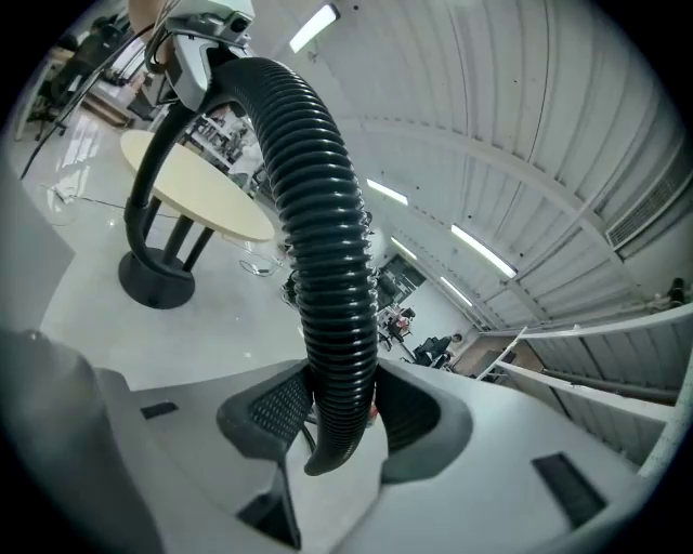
**Question:** How far into the scene is the point at (405,293), counting from the camera? A rough figure will do. Say it as you would aloud.
**Answer:** nineteen feet

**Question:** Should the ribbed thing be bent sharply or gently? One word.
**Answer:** Gently

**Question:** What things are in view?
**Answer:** A black ribbed hose, a gripper, an oval table, chairs, ceiling lights and white shelving are in view.

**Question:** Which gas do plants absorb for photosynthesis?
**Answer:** Carbon dioxide

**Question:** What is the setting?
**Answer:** It is a large indoor workspace with a shiny pale floor and white ribbed panels overhead.

